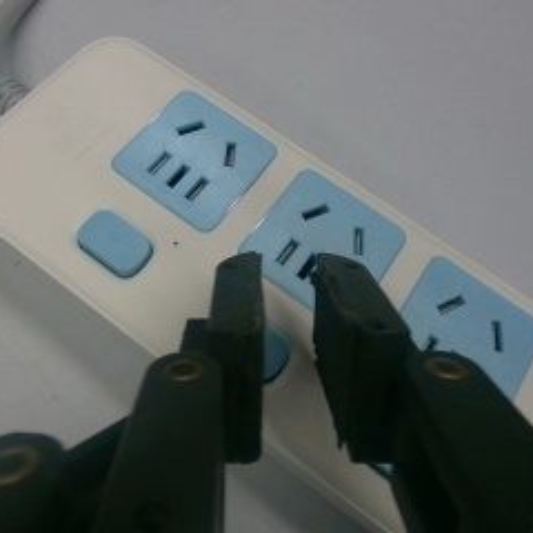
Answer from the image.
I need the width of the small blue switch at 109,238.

0.012 m.

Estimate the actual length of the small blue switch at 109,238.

0.018 m.

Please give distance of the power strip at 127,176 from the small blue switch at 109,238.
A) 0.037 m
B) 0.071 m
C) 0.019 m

C)

